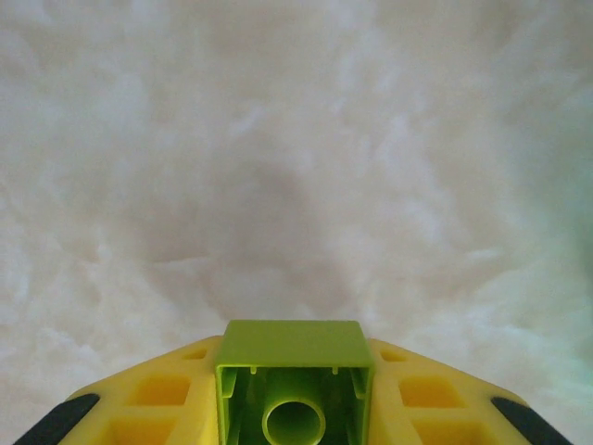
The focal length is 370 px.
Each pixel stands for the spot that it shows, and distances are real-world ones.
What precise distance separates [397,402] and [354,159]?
0.109 meters

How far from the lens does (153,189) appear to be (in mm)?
146

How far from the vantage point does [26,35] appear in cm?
13.9

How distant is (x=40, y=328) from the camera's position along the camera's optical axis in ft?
0.471

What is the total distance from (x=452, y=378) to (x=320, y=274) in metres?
0.087

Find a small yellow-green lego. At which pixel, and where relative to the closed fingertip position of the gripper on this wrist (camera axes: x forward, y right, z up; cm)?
(295,390), offset (-1.5, 0.0, -0.2)

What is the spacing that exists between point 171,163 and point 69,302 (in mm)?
69

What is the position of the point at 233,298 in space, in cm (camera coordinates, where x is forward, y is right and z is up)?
(15.1, -2.3, -3.0)

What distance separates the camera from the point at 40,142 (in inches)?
5.54

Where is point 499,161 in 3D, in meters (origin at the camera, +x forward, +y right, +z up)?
(0.162, 0.094, 0.028)

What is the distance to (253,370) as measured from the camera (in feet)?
0.236

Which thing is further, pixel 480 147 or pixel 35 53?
pixel 480 147

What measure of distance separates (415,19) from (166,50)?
10.5cm

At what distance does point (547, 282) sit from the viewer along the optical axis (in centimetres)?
16.7

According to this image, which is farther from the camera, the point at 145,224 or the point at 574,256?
the point at 574,256

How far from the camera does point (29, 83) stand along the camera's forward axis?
139 mm

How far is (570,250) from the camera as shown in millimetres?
167

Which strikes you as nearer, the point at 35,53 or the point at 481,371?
the point at 35,53
